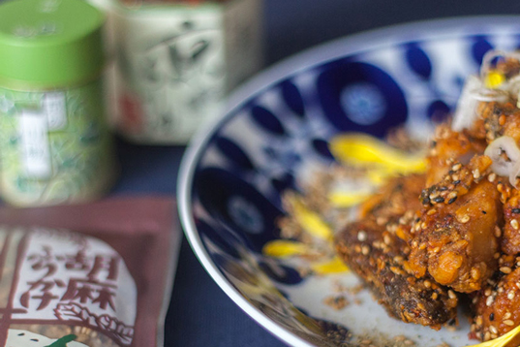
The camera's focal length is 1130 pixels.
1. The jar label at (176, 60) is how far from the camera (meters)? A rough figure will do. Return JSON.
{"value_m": 0.45}
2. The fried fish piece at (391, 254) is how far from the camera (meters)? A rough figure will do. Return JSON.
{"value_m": 0.38}
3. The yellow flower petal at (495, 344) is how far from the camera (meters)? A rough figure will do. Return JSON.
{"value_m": 0.36}
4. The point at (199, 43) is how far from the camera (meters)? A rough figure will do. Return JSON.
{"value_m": 0.45}
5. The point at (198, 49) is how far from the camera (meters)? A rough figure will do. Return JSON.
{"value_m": 0.45}
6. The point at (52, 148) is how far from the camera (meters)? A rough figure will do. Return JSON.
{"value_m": 0.43}
